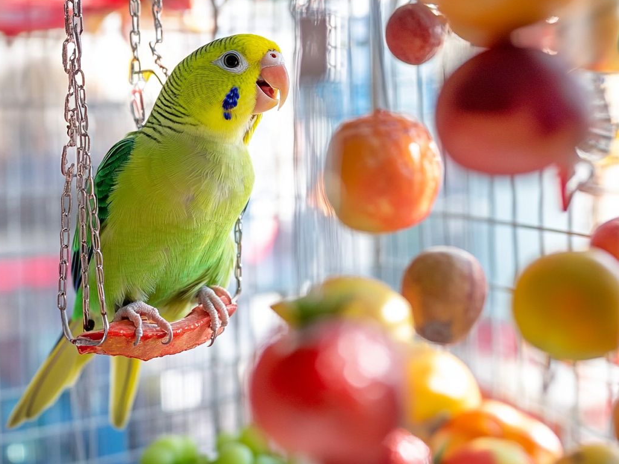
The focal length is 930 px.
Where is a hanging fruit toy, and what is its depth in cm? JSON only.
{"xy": [511, 112], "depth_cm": 29.9}
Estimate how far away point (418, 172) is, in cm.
35.6
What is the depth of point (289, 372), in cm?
28.2
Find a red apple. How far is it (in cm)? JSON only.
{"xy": [329, 392], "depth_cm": 27.5}
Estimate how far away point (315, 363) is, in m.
0.28
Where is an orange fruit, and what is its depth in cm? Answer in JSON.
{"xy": [382, 172], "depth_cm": 34.9}
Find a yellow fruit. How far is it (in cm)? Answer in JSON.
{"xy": [352, 305], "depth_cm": 29.9}
